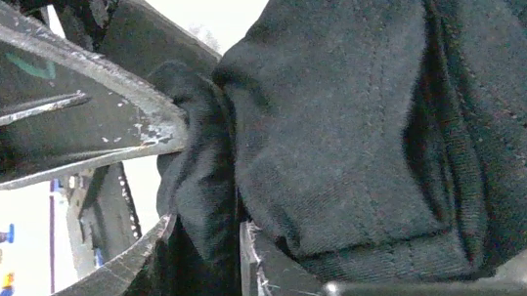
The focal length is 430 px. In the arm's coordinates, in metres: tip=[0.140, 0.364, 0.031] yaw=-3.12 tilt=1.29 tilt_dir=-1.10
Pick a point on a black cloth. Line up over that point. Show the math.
Black cloth: pixel (413, 109)
Going straight down, the gripper lands at: (213, 227)
Gap right in the picture ≈ 0.074 m
Gap up in the picture ≈ 0.023 m
Picture right, in the arm's axes = (cos(yaw), sin(yaw)) = (cos(-3.12), sin(-3.12)) = (-1.000, -0.022)
Picture up, in the arm's axes = (-sin(yaw), cos(yaw)) = (0.022, -1.000)
Move = gap right × picture right + gap up × picture up = 0.074 × (-1.000, -0.022) + 0.023 × (0.022, -1.000) = (-0.073, -0.025) m
Goal = tip + move = (0.140, 0.364) + (-0.073, -0.025) = (0.067, 0.339) m
Length of the move = √((-0.073)² + (-0.025)²) = 0.077 m
Lined up before moving (within 0.02 m)? 0.077 ≥ 0.02, so no
